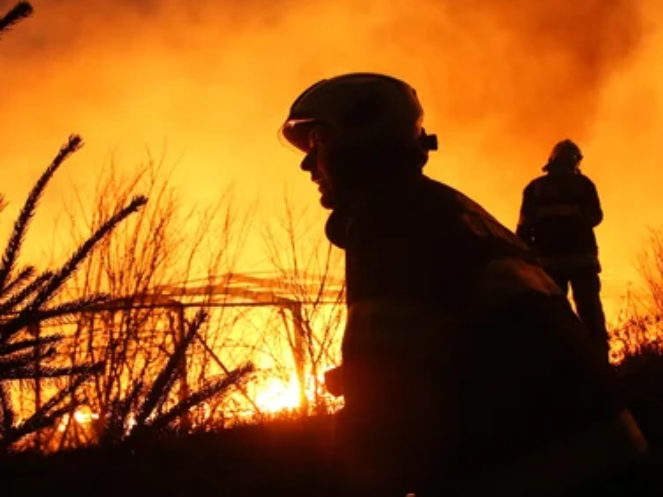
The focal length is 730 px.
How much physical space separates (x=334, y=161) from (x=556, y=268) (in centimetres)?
554

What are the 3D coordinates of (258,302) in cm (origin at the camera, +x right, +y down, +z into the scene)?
(-73, 55, 759)

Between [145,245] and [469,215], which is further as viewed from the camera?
[145,245]

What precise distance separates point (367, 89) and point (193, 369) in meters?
5.10

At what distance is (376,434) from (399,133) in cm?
88

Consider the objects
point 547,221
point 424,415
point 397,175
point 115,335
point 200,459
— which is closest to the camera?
point 424,415

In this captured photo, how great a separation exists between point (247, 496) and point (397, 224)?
3.04 m

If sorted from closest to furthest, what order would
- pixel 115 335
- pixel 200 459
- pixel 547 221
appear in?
pixel 200 459 < pixel 115 335 < pixel 547 221

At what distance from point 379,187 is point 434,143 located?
593 mm

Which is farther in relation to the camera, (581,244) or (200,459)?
(581,244)

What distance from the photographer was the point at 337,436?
4.91ft

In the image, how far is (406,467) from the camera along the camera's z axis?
1425 mm

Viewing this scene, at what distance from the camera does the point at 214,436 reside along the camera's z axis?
505 cm

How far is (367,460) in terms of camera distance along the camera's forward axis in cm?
141

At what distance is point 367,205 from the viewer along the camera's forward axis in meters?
1.69

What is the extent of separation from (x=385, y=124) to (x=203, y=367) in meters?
4.76

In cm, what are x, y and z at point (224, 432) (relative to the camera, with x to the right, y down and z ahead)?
(-73, 129, 522)

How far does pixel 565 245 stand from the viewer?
283 inches

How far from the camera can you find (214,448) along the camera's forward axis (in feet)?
15.5

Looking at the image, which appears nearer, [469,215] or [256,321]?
[469,215]

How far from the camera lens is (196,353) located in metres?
6.53

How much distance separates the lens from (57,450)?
476 centimetres

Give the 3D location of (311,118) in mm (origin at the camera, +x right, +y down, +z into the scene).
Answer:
(-53, -367, 2070)
